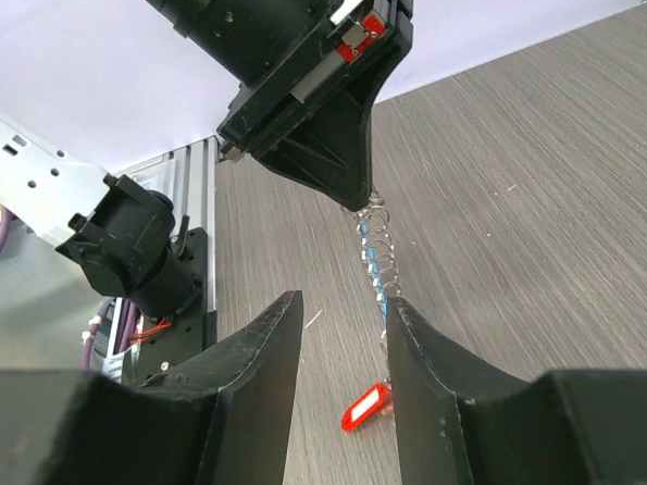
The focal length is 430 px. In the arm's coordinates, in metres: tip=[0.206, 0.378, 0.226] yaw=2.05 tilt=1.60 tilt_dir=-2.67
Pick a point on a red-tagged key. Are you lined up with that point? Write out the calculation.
Red-tagged key: pixel (375, 401)
Where the gripper would land if it went straight down: (417, 470)
Offset right in the image ≈ -0.024 m
Offset up in the image ≈ 0.044 m
Image right, in the arm's axes = (cos(yaw), sin(yaw)) = (cos(2.05), sin(2.05)) = (-0.461, 0.887)
Image up, in the arm's axes = (-sin(yaw), cos(yaw)) = (-0.887, -0.461)
Move = offset right * image right + offset up * image up = -0.024 * (-0.461, 0.887) + 0.044 * (-0.887, -0.461) = (-0.028, -0.042) m
Target = tip + move = (0.206, 0.378) + (-0.028, -0.042) = (0.178, 0.336) m
Length of the move = sqrt((-0.028)^2 + (-0.042)^2) = 0.050 m
Lined up (within 0.02 m)? 0.050 >= 0.02, so no
